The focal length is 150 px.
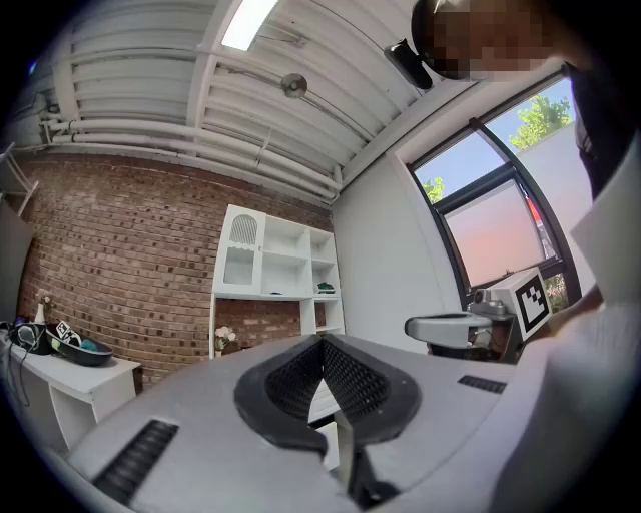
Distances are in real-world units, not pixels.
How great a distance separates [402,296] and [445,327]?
120.5cm

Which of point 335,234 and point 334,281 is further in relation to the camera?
point 335,234

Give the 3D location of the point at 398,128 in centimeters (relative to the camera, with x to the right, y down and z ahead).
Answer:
(86.3, -146.6, 131.8)

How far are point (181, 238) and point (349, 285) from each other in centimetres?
171.1

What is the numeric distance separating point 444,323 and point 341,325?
1.27 m

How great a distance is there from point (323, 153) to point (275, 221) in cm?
118.8

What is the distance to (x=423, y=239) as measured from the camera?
112.9 centimetres

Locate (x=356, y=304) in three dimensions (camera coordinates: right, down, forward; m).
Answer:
(0.354, 0.506, 1.544)

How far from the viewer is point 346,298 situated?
1671 millimetres

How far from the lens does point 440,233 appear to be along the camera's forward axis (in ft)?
3.85

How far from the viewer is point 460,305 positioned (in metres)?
0.81

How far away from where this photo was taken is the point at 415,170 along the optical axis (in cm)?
157.2

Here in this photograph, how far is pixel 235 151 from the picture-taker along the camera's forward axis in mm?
1294

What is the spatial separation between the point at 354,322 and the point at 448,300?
0.93m

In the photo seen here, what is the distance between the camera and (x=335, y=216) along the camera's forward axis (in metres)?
2.18

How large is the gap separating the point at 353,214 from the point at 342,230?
0.840 ft

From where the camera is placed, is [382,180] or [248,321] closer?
[248,321]

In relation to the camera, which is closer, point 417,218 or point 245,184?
point 417,218

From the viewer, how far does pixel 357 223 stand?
179.3cm

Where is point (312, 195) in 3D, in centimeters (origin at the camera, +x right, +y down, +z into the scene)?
(-12.9, -80.9, 192.9)

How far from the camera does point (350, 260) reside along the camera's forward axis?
175.3 centimetres
